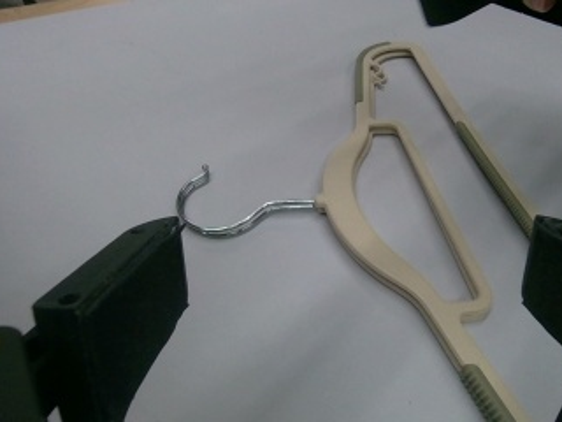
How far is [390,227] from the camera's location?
213mm

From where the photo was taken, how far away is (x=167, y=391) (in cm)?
15.3

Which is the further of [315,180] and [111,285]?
[315,180]

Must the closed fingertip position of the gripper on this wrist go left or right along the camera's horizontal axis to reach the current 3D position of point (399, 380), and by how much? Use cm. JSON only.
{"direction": "right", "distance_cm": 3.0}

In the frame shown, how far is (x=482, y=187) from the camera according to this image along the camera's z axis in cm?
23.7

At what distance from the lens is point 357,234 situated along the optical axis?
20.4cm

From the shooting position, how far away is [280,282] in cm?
18.8

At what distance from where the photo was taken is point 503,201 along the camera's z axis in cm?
22.9

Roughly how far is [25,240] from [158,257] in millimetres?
159

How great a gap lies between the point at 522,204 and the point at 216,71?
0.256 meters

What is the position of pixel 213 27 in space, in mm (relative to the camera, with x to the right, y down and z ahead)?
(-67, -184, 388)

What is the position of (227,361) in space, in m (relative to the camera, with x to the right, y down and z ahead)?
(-0.022, 0.063, 0.161)

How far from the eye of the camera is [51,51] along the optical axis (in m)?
0.339

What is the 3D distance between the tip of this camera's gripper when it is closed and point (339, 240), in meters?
0.095

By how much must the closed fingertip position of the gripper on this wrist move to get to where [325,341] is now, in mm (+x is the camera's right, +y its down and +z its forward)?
(0, 50, 55)

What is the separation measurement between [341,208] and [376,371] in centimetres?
9.2

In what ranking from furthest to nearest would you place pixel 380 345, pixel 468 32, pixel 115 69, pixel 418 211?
pixel 468 32
pixel 115 69
pixel 418 211
pixel 380 345

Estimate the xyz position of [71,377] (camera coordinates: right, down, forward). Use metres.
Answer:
(-0.033, 0.026, 0.063)

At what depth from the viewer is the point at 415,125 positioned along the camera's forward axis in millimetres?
283

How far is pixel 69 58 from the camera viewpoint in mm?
331

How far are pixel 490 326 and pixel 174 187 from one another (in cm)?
18.6

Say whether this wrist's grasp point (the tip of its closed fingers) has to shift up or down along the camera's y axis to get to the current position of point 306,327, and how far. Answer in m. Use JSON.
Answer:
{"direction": "down", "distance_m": 0.045}

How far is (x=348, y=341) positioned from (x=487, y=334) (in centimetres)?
6.6

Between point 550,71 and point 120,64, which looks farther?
point 550,71

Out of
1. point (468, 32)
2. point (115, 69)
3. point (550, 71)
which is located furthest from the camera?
point (468, 32)

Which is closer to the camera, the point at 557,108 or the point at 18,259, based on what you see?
the point at 18,259

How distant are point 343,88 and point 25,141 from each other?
0.230m
